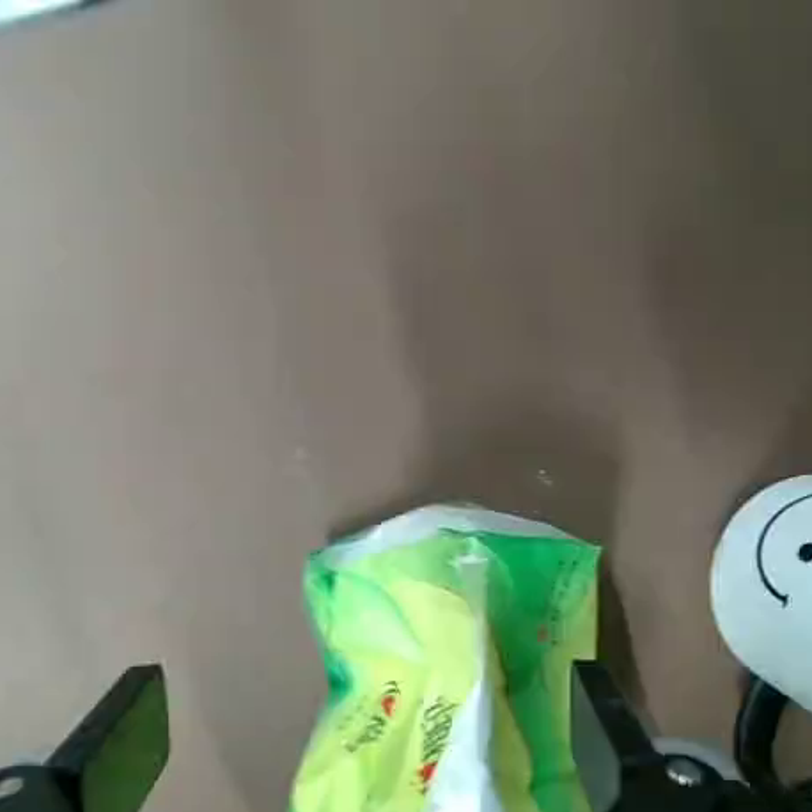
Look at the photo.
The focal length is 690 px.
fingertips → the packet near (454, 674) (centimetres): 4.9
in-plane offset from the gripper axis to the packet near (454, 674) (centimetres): right: 2.1, then down: 2.1
